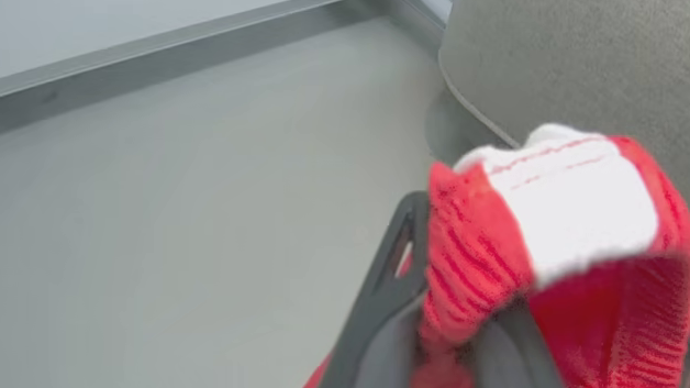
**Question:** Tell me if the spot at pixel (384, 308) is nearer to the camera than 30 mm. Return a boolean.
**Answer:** false

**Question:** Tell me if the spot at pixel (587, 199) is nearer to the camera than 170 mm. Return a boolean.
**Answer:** true

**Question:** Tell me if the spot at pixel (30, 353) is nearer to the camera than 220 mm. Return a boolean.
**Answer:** false

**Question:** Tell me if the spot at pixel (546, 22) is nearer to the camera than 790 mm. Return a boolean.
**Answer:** true

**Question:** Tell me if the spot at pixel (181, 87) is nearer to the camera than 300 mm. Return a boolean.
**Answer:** false

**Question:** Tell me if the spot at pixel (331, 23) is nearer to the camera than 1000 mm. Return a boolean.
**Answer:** true

